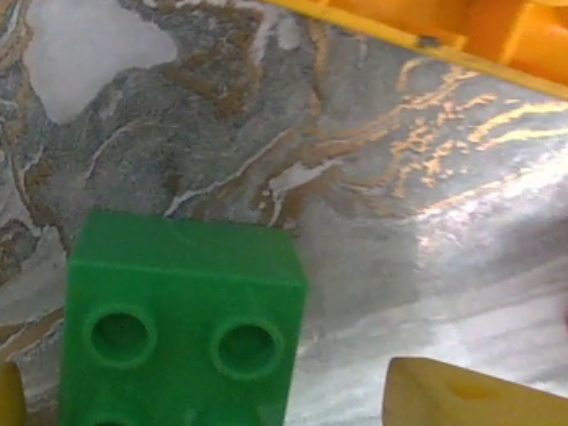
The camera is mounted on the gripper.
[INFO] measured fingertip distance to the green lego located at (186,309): 2 centimetres
